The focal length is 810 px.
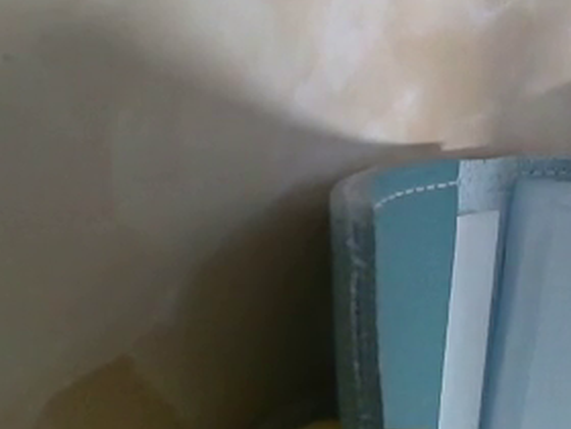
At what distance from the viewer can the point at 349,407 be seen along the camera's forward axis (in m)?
0.076

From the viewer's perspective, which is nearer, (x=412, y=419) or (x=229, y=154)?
(x=229, y=154)

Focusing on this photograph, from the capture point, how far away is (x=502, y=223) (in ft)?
0.382

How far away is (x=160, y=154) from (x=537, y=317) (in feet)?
0.220

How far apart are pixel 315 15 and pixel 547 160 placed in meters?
0.065

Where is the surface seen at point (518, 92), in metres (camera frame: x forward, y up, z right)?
(0.124, 0.019, 0.037)

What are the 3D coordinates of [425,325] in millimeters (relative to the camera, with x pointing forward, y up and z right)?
(104, -14, 18)

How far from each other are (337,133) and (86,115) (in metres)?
0.033

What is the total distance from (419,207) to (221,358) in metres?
0.032

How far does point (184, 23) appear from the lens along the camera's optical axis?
2.84 inches

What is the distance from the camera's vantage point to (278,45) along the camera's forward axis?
0.082 m

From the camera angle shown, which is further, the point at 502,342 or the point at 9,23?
the point at 502,342

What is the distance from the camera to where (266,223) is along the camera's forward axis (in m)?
0.085

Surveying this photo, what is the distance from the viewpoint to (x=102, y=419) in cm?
7.4

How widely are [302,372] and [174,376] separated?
2.0cm

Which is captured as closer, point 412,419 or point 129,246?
point 129,246

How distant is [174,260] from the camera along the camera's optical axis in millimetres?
77

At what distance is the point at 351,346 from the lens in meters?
0.077

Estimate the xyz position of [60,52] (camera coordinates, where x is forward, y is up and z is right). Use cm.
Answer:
(6.4, 1.3, -1.7)

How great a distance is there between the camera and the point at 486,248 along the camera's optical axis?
0.114m

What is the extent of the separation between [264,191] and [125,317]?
20 mm
